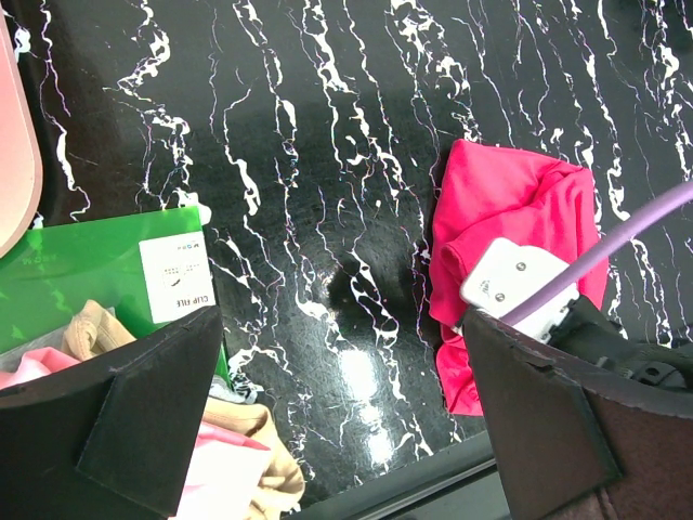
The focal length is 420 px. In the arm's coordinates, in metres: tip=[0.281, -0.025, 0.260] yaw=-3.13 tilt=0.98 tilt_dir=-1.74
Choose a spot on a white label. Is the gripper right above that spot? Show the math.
White label: pixel (174, 260)
Where the gripper would land: (275, 306)
Offset right in the image ~ -0.088 m
Offset up in the image ~ 0.039 m
Image right, in the arm's axes = (cos(yaw), sin(yaw)) = (cos(-3.13), sin(-3.13)) = (-1.000, -0.012)
Image up, in the arm's axes = (-sin(yaw), cos(yaw)) = (0.012, -1.000)
Move = offset right * image right + offset up * image up = -0.088 * (-1.000, -0.012) + 0.039 * (0.012, -1.000) = (0.088, -0.038) m
New position = tip + move = (0.281, -0.025) + (0.088, -0.038) = (0.369, -0.063) m
Length of the move = sqrt(0.088**2 + (-0.038)**2) = 0.096 m
Lined up (within 0.02 m)? 0.096 >= 0.02, so no
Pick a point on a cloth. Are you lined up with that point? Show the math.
Cloth: pixel (533, 199)
Where the gripper would land: (275, 306)
Offset right in the image ~ 0.260 m
Offset up in the image ~ 0.115 m
Image right, in the arm's axes = (cos(yaw), sin(yaw)) = (cos(-3.13), sin(-3.13)) = (-1.000, -0.012)
Image up, in the arm's axes = (-sin(yaw), cos(yaw)) = (0.012, -1.000)
Move = offset right * image right + offset up * image up = 0.260 * (-1.000, -0.012) + 0.115 * (0.012, -1.000) = (-0.259, -0.118) m
New position = tip + move = (0.281, -0.025) + (-0.259, -0.118) = (0.022, -0.143) m
Length of the move = sqrt((-0.259)**2 + (-0.118)**2) = 0.285 m
Lined up (within 0.02 m)? 0.285 >= 0.02, so no
